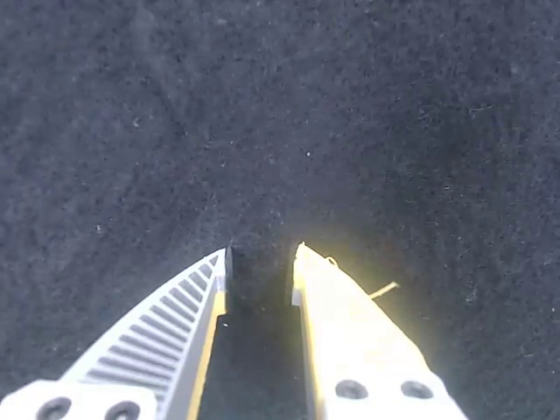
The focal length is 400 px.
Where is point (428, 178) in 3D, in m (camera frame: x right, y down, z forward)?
(0.052, -0.009, 0.131)

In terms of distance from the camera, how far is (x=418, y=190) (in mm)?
131

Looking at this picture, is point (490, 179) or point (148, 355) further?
point (490, 179)

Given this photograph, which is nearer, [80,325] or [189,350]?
[189,350]

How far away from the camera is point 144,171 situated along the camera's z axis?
116 millimetres

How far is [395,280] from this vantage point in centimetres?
13.5

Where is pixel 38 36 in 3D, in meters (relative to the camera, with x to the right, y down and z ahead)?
(-0.061, -0.044, 0.106)

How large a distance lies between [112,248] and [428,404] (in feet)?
0.30

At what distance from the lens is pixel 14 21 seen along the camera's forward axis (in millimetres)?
104

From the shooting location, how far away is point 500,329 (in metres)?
0.14

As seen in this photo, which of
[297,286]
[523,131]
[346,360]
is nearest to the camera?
[346,360]

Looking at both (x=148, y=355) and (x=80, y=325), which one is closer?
(x=148, y=355)

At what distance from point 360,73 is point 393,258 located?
6.1 centimetres

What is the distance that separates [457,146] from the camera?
0.13 metres

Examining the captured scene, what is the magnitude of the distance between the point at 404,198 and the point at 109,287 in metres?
0.10

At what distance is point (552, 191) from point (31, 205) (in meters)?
0.17

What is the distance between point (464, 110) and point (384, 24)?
38mm

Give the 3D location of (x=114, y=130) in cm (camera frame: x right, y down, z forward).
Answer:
(-4.4, -2.1, 11.2)

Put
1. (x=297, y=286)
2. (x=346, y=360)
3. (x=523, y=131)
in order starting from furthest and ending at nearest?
(x=523, y=131)
(x=297, y=286)
(x=346, y=360)

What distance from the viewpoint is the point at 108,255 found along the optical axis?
11.8cm

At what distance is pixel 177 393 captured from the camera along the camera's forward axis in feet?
0.25

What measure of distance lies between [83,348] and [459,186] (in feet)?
0.43

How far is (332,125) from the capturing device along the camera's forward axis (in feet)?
0.40
